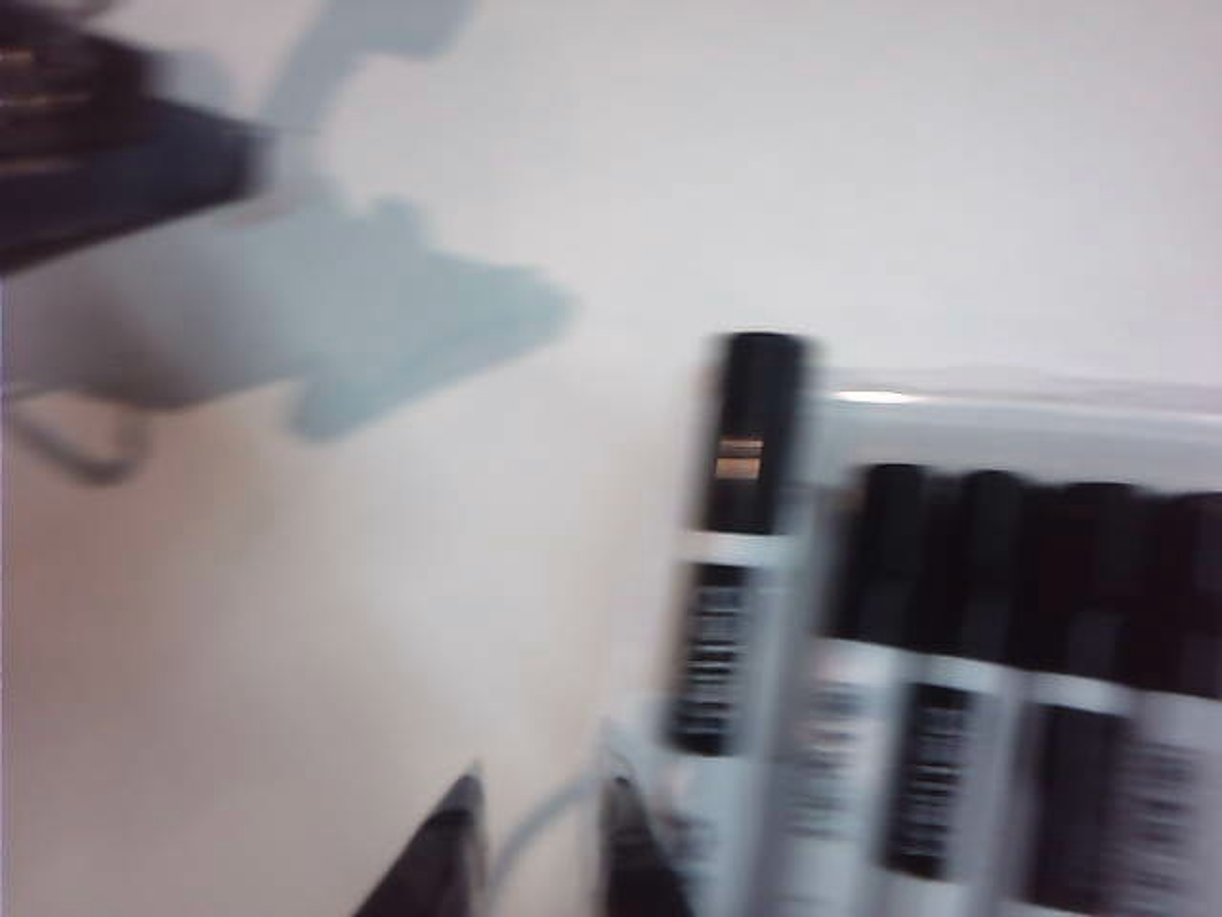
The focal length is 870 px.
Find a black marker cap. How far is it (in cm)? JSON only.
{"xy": [760, 371], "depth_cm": 15.8}
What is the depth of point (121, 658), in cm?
21.4
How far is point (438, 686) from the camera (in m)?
0.18
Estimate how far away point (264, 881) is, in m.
0.18
